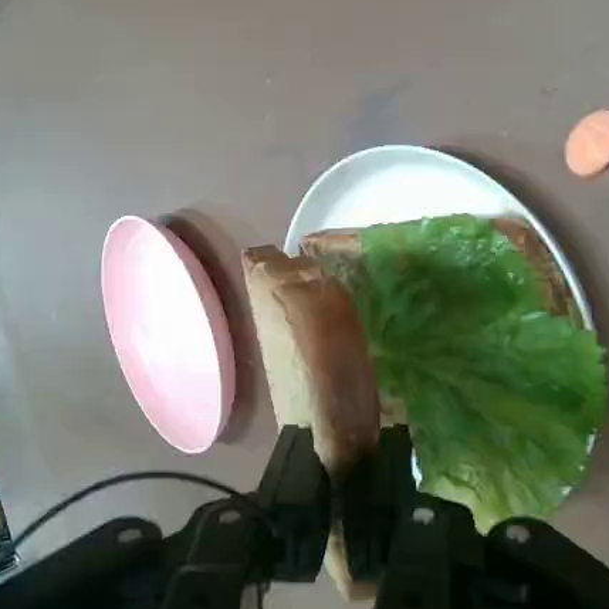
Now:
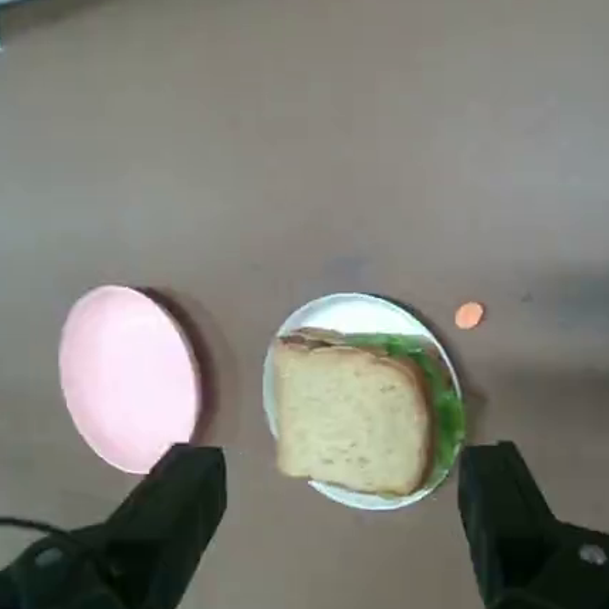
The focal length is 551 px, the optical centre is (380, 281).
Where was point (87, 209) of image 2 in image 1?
[104, 128]
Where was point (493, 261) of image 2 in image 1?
out of view
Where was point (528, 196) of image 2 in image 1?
out of view
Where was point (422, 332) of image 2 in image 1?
[500, 197]
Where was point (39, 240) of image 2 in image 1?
[80, 180]
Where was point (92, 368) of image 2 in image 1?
[137, 322]
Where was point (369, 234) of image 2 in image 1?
[395, 38]
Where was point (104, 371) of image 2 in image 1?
[148, 325]
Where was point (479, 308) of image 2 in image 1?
out of view
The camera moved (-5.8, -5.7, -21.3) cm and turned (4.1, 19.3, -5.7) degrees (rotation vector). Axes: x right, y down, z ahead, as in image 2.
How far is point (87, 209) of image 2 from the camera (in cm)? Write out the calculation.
In image 1: (104, 128)
Lens distortion: small
Corrected for the turn = (104, 128) rotated by (-4.1, -19.3, 5.7) degrees = (-156, 91)
Shift in x = -156 − 87 = -243 px
Pixels from centre = -156 − 380 = -536 px
Depth = (focal length × move right − pixels from centre × move ahead) ÷ shift = (551 × (-5.8) − (-536) × (-21.3)) ÷ (-243) = (-3195.8 − 11416.8) ÷ (-243) = -14612.6 ÷ (-243) = 60.1 cm
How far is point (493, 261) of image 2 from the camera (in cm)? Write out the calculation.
In image 1: out of view, so can't triangulate
Depth by eye ≈ 41.7 cm
